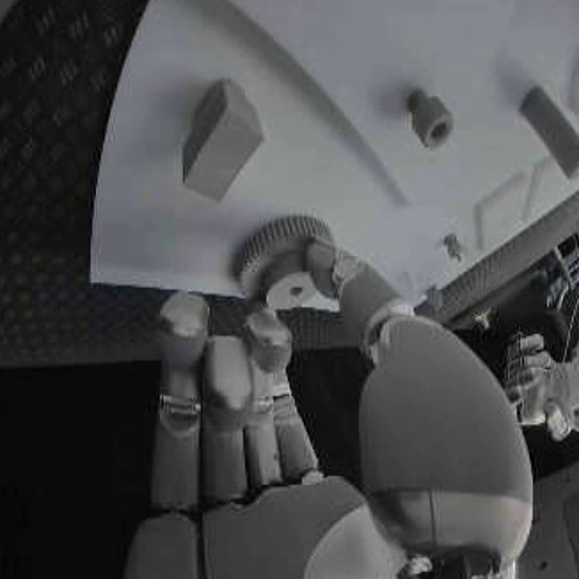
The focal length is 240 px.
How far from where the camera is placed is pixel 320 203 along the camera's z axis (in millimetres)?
121

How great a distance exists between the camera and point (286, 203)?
0.115m

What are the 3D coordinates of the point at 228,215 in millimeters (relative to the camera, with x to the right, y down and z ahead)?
(-29, -28, 110)

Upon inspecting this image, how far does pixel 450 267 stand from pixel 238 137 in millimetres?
294

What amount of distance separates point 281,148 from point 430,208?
117 mm

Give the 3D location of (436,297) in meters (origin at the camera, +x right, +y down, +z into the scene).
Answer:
(0.199, 0.003, 0.288)

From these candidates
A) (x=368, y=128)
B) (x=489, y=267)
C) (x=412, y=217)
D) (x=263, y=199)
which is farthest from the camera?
(x=489, y=267)

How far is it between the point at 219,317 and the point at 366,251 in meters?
0.120

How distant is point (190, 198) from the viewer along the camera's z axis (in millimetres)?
95

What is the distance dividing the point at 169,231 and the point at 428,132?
0.354 feet

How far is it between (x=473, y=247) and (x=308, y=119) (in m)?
0.258

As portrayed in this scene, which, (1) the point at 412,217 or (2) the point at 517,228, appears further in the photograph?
(2) the point at 517,228

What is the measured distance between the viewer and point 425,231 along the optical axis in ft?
0.570

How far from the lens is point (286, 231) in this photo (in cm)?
12.3

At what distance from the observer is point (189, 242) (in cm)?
11.4

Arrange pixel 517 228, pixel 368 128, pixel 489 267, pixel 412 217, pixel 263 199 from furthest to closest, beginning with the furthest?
pixel 489 267 → pixel 517 228 → pixel 412 217 → pixel 263 199 → pixel 368 128

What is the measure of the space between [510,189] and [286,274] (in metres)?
0.192

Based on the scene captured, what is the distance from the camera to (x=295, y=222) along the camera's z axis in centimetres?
12.5

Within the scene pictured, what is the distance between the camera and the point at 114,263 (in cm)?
10.3

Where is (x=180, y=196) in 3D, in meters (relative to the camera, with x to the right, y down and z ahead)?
(-0.045, -0.032, 0.093)

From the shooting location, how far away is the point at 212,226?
11.2cm

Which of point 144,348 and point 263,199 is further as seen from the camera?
point 144,348

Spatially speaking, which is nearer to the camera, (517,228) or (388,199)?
(388,199)
